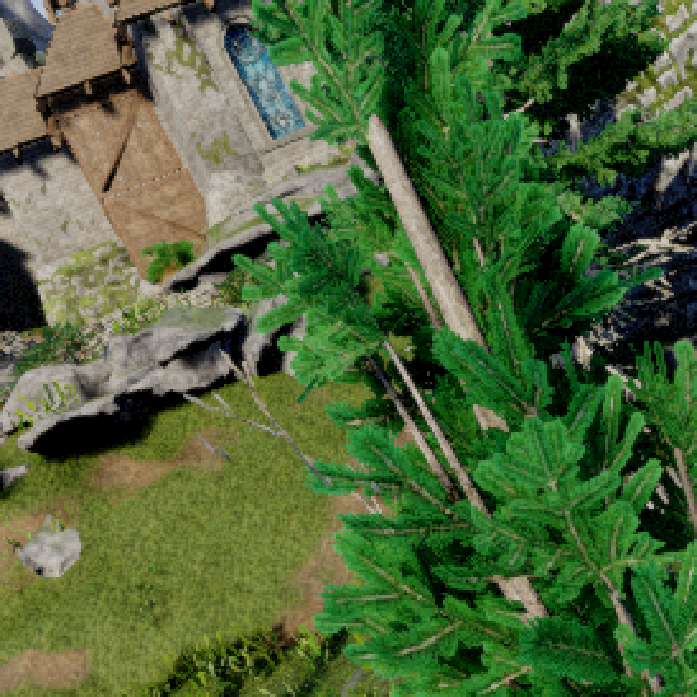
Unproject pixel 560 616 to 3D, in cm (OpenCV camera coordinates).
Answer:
(37, 47, 134)

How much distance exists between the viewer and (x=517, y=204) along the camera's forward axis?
1.38 metres

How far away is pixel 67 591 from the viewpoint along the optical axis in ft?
50.7

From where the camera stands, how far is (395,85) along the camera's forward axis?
883 cm

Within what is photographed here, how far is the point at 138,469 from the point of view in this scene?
1787 cm

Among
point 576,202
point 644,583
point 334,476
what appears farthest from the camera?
point 576,202

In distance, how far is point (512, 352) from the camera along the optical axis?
131 centimetres

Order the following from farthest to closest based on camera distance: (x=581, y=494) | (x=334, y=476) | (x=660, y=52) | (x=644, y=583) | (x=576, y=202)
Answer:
(x=660, y=52) → (x=576, y=202) → (x=334, y=476) → (x=581, y=494) → (x=644, y=583)

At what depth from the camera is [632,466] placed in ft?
5.19

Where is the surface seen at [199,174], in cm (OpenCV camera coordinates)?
(-478, -569, 2958)

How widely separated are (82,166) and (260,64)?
6.94m

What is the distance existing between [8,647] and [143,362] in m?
6.53

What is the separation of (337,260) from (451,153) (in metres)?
0.25

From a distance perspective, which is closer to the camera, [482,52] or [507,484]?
[507,484]

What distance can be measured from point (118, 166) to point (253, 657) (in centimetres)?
2174

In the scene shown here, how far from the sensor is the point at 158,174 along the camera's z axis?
99.5 feet

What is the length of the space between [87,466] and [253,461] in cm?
358

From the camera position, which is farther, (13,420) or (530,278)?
(13,420)

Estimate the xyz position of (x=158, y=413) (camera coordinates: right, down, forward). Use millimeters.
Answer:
(-4120, 1580, 19077)

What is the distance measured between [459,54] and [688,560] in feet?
3.23

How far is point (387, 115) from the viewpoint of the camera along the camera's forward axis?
5.19ft

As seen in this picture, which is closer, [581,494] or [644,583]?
[644,583]

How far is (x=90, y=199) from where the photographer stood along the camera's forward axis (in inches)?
1295
